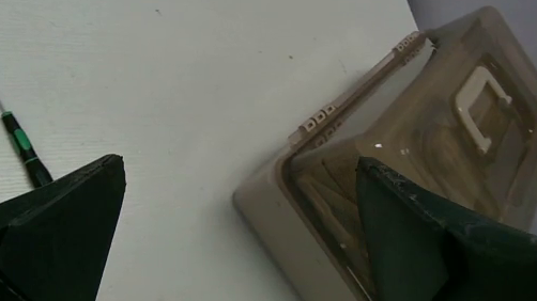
Which one, the handle at pixel (480, 77) or the dark-handled screwdriver at pixel (39, 175), is not the rightmost of the two? Format: JSON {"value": "the dark-handled screwdriver"}
To find the dark-handled screwdriver at pixel (39, 175) in the image after spotting the handle at pixel (480, 77), should I look right or left? Format: JSON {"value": "left"}
